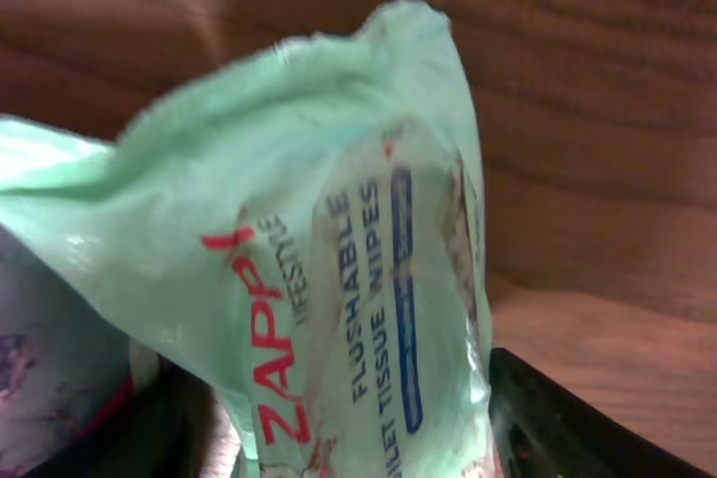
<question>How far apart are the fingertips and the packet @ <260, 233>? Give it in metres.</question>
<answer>The separation between the fingertips and the packet @ <260, 233> measures 0.049 m.</answer>
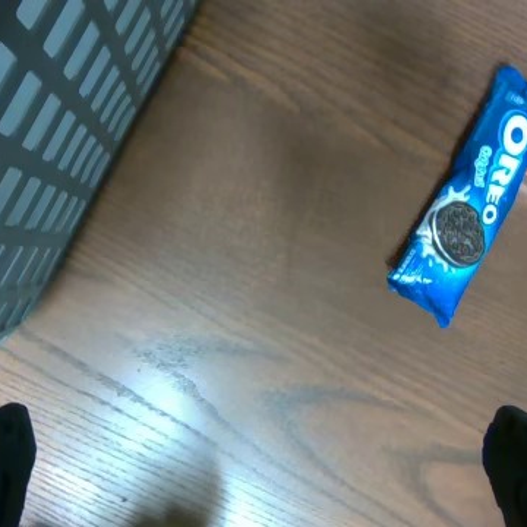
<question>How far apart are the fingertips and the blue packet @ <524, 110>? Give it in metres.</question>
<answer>The separation between the fingertips and the blue packet @ <524, 110> measures 0.357 m.</answer>
